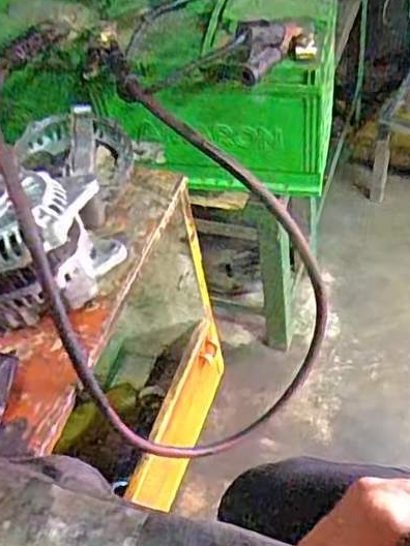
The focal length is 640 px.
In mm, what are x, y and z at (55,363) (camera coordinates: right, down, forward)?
(-153, 94, 674)

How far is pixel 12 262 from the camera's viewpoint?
610mm

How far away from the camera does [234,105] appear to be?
2.606 ft

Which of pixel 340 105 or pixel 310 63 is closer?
pixel 310 63

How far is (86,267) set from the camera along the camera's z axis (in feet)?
2.219

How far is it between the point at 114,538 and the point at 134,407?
63.5 cm

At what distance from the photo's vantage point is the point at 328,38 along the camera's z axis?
782mm

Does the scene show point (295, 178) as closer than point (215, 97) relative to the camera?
No

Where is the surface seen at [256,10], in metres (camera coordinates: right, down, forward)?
(0.065, -0.327, 0.811)

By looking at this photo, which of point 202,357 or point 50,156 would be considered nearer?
point 50,156

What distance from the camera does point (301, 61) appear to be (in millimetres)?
738

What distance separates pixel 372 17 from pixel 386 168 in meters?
0.307

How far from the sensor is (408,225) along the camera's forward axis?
4.451ft

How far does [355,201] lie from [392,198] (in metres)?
0.082

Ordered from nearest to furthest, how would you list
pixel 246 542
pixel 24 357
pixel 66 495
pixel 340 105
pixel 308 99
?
pixel 246 542, pixel 66 495, pixel 24 357, pixel 308 99, pixel 340 105

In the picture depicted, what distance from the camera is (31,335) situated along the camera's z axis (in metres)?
0.697

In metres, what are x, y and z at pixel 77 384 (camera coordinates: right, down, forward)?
(-0.129, 0.114, 0.660)

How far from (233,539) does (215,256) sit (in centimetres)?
92.8

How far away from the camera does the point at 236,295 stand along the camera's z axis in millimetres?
1358

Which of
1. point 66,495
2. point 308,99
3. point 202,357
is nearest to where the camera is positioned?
point 66,495

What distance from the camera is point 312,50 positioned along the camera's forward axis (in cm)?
74.1

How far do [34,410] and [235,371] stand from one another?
60.4 cm

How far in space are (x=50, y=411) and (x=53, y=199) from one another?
8.23 inches
